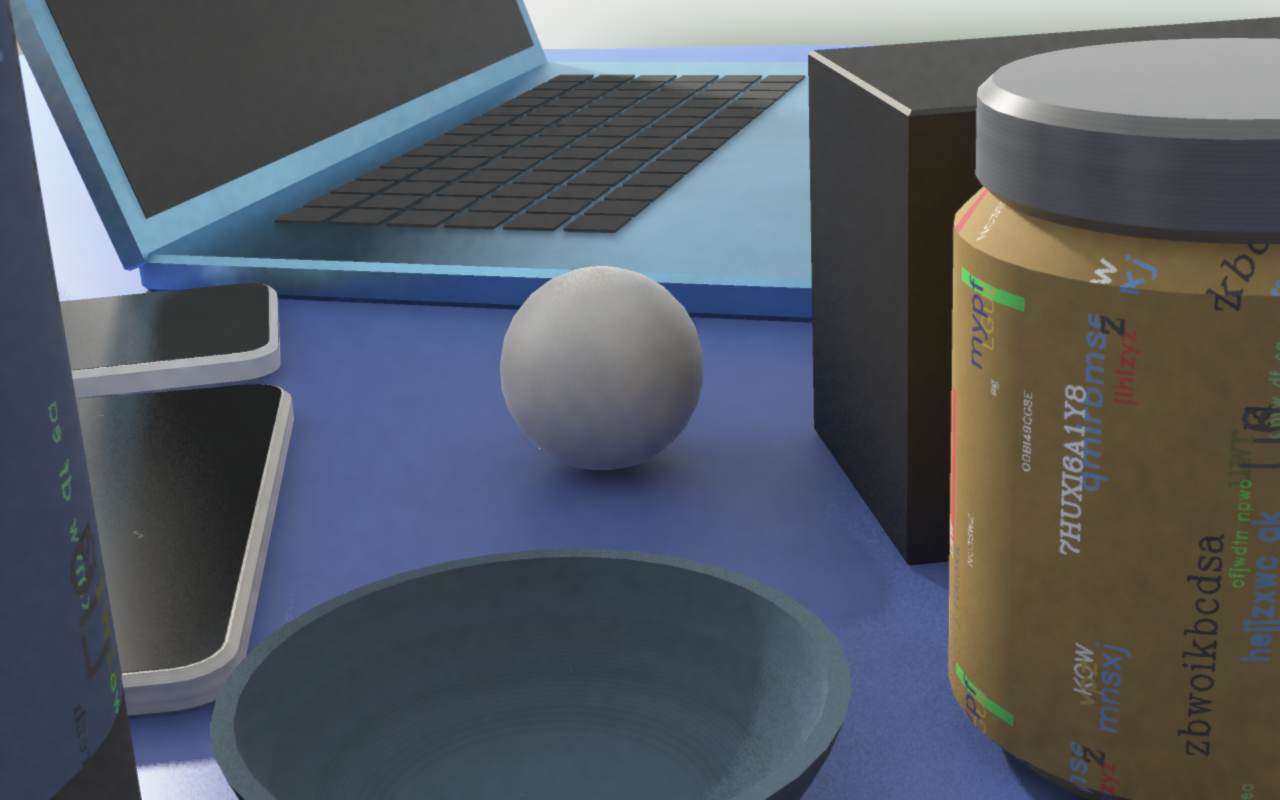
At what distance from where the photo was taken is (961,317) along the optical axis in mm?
242

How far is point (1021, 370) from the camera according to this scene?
8.98 inches

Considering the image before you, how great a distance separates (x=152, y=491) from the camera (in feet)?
1.148

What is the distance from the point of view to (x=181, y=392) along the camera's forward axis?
40.7 centimetres

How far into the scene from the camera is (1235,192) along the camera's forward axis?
0.207 meters

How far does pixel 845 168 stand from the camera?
0.336 metres

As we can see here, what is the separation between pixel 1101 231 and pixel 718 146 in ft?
1.331

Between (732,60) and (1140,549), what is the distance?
679 millimetres

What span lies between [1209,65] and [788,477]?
0.144 metres

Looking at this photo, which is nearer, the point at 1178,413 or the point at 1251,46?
the point at 1178,413

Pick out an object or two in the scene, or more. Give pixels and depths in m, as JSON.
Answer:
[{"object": "laptop", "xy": [422, 154], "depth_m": 0.628}]

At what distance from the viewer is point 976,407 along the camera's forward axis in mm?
240

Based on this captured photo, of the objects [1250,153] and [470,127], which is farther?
[470,127]

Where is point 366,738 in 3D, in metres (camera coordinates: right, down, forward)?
(-0.040, 0.049, 0.254)

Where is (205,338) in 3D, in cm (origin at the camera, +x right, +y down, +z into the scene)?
(-11.0, -1.6, 44.6)

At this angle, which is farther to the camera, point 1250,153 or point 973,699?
point 973,699

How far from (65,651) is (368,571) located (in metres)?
0.143

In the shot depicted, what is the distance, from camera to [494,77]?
2.510ft
